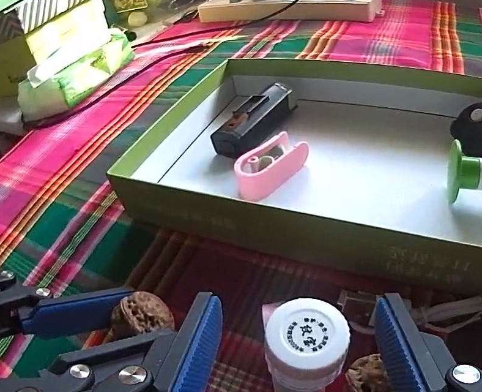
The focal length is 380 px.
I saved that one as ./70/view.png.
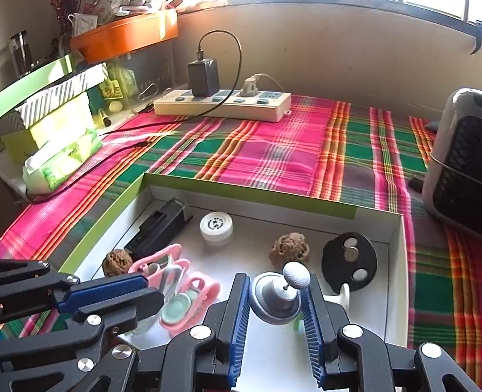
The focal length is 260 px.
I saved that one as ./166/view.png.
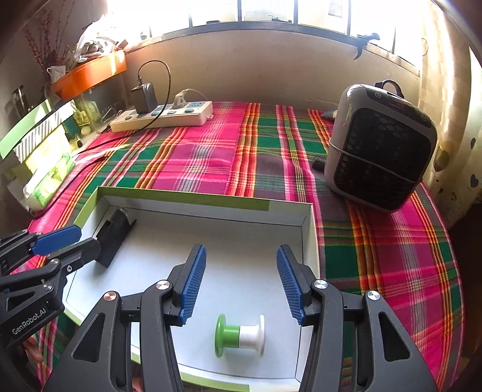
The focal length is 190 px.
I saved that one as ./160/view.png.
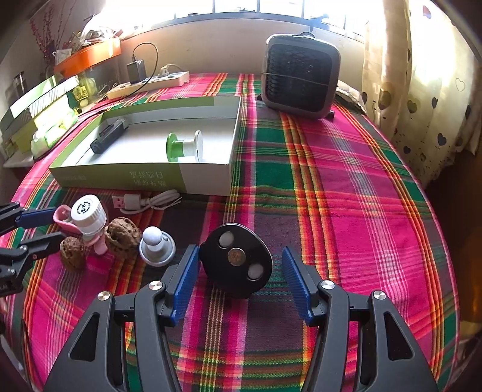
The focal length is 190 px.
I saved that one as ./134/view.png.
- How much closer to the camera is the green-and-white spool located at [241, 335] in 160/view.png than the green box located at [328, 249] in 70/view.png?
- 2.4in
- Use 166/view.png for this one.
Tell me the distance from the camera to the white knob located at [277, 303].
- 4.0in
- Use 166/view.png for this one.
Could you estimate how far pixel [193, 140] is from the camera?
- 14.5in
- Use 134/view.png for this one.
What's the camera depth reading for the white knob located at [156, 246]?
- 4.3in
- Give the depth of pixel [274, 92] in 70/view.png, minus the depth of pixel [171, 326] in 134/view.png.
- 7.5in
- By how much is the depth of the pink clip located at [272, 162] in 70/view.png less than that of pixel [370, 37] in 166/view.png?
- 7.1in
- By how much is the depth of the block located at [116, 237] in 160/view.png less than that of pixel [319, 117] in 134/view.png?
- 3.6in
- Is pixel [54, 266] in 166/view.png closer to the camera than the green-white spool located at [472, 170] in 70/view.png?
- no
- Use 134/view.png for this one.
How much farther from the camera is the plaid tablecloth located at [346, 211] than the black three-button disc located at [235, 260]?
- 1.7in
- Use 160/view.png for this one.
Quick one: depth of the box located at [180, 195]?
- 6.5in
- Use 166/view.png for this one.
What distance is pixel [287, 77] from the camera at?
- 20.7in
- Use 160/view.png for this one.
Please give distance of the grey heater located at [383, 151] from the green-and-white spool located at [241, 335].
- 7.5in
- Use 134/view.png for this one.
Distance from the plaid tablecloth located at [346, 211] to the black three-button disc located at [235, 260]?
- 4.4in
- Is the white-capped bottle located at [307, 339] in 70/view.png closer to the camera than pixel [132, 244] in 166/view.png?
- yes
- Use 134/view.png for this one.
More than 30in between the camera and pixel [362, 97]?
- no
